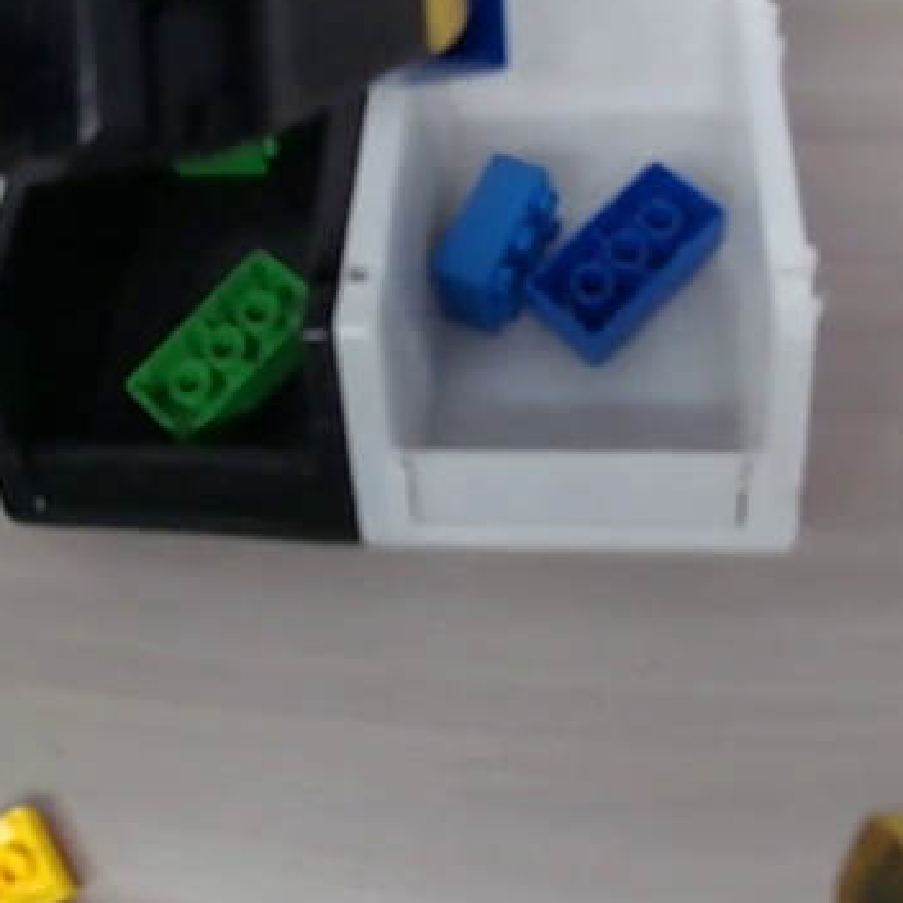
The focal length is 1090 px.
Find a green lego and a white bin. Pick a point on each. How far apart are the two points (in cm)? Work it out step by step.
Green lego: pixel (229, 355), depth ≈ 34.3 cm
White bin: pixel (714, 409), depth ≈ 32.4 cm
Offset across the image ≈ 15.2 cm
Depth offset = 34.3 − 32.4 = 1.9 cm
Total distance = √(offset across the image² + depth offset²) = √(15.2² + 1.9²) = 15.3 cm
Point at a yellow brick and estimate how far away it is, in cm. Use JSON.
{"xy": [24, 878], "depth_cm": 28.7}
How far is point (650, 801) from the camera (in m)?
0.276
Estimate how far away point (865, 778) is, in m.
0.265
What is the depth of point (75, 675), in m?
0.328
